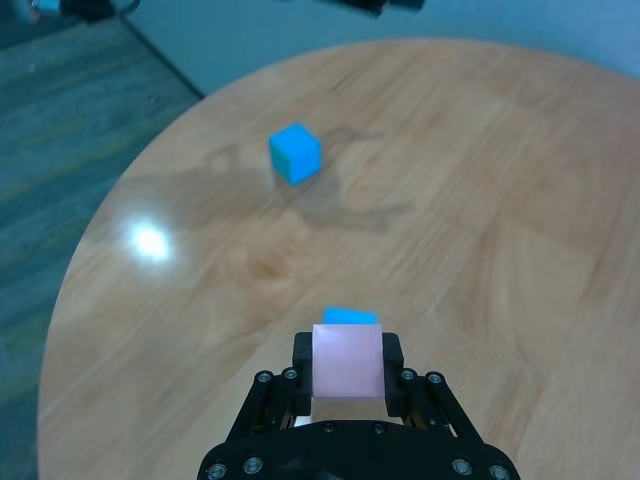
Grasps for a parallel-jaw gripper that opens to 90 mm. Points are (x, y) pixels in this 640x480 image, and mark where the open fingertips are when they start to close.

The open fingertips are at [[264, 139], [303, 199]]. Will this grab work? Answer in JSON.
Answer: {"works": true}

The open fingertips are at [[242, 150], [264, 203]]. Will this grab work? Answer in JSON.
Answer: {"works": false, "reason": "misses"}

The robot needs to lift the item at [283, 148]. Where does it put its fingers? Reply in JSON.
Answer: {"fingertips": [[263, 141], [312, 194]]}

